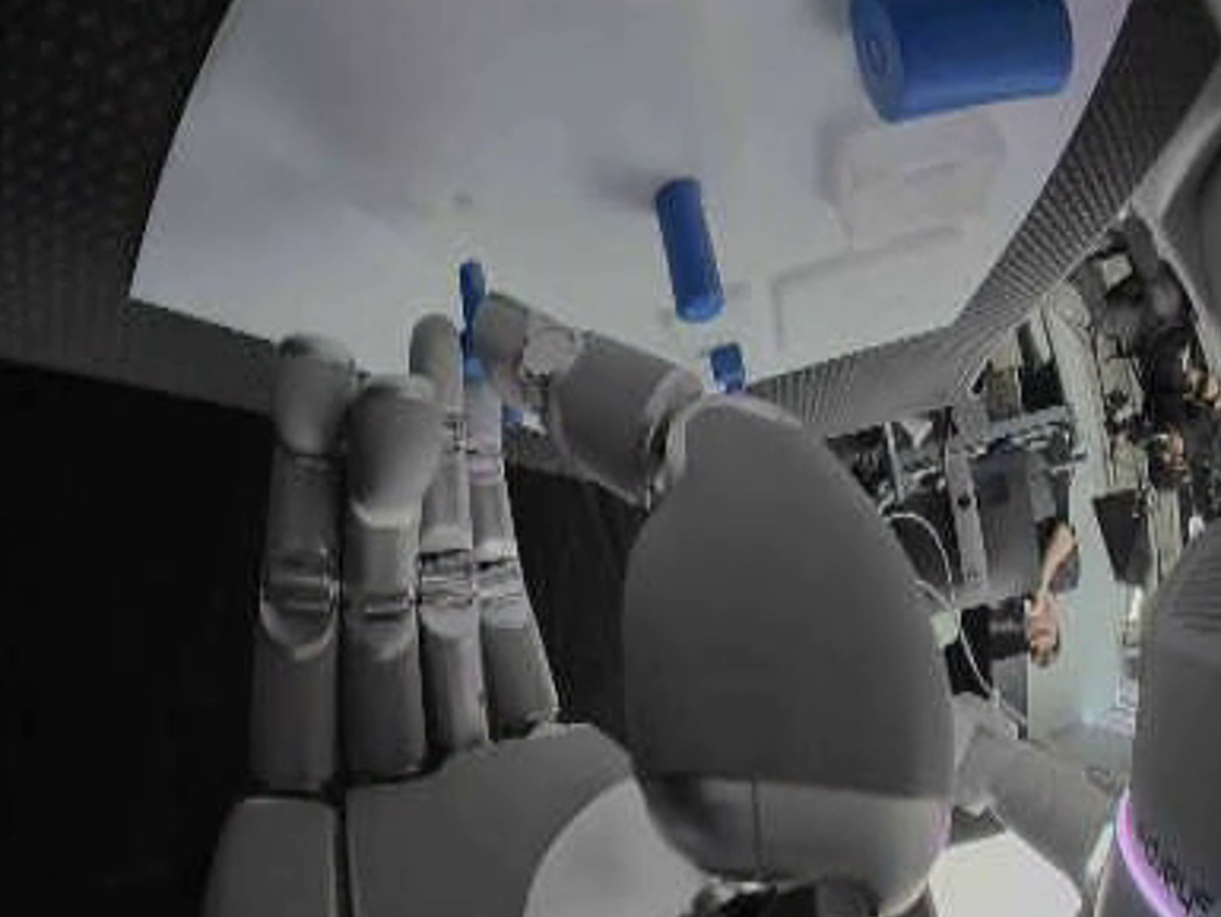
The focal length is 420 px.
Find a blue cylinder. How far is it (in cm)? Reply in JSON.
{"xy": [683, 217], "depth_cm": 12.7}
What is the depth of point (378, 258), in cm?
15.4
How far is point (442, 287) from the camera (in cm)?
18.2
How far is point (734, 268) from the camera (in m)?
0.195
